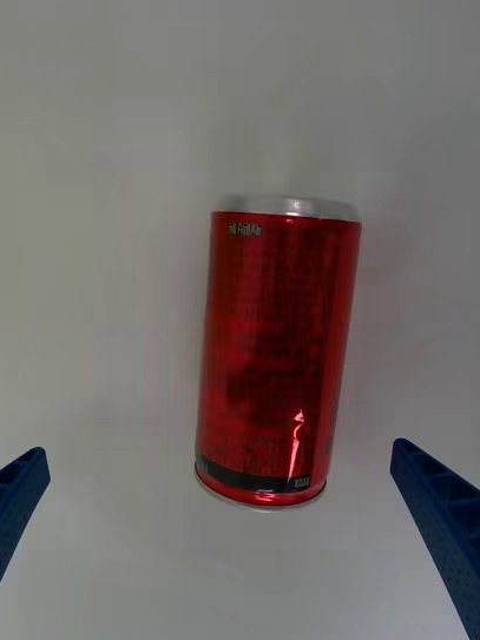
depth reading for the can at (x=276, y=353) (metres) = 0.150
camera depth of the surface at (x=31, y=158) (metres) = 0.214
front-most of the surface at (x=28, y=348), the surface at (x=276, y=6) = surface at (x=276, y=6)
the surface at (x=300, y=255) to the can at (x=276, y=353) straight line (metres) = 0.032
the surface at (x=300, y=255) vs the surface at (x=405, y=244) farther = surface at (x=405, y=244)
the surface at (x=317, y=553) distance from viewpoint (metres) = 0.201
